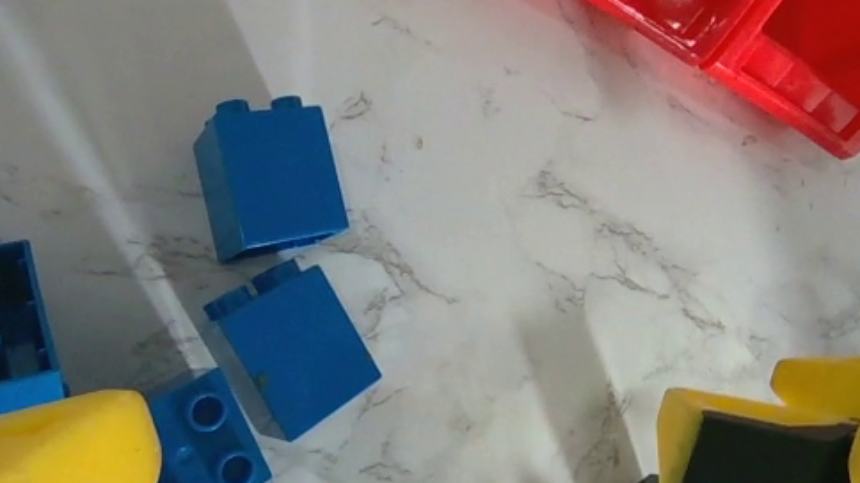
To grasp the blue lego at <269, 174>, the gripper must open about 3.9 cm.
From where the picture was taken, the blue lego at <269, 174> is about 19.5 cm away.
